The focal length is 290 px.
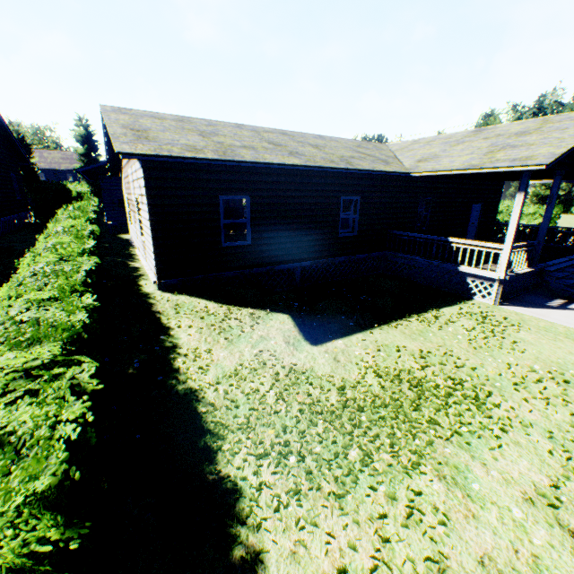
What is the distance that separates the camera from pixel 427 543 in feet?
10.3

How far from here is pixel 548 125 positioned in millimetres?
10805

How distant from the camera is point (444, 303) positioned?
1008 centimetres

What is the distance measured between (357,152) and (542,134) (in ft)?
21.3

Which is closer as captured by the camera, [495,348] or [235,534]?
[235,534]

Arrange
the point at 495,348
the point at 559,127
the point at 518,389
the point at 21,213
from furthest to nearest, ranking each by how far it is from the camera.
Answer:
the point at 21,213 > the point at 559,127 > the point at 495,348 > the point at 518,389

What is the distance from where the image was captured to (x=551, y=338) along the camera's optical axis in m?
7.70

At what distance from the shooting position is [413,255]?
43.6 ft

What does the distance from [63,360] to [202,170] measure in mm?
6501

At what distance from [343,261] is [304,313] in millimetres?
4841

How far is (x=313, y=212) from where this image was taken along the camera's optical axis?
11.0 meters

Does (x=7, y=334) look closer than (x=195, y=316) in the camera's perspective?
Yes

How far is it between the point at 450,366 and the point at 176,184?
8517mm

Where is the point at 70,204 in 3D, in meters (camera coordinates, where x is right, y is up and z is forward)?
(-11.07, 4.24, 14.66)

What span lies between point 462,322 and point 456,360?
2527mm

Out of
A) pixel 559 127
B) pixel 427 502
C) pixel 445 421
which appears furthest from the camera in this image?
pixel 559 127

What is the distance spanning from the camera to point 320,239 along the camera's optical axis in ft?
37.7

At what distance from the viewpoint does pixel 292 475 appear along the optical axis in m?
3.88

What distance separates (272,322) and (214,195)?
4.34 m

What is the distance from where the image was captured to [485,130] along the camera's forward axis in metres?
13.2

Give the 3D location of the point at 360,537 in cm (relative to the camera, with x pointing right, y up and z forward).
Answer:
(81, -278, 319)

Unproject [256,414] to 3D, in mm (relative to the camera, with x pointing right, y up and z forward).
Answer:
(-509, -2166, 4863)

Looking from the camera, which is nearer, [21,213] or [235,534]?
[235,534]
